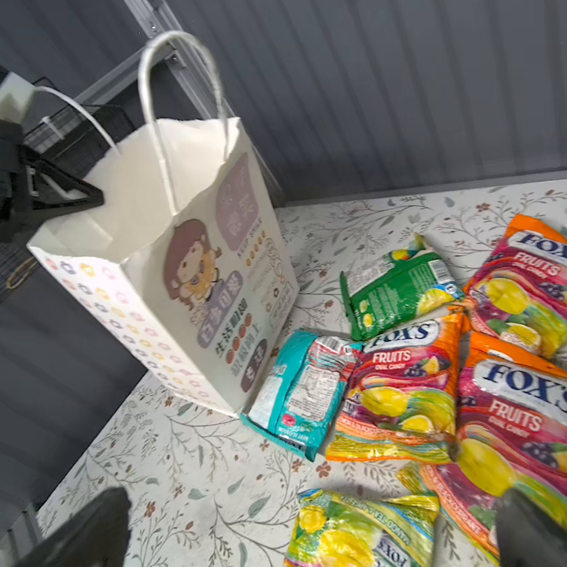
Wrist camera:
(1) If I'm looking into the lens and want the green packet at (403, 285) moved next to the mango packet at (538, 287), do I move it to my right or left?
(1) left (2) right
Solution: (1)
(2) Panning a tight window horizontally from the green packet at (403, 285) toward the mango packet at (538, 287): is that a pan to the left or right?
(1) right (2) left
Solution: (1)
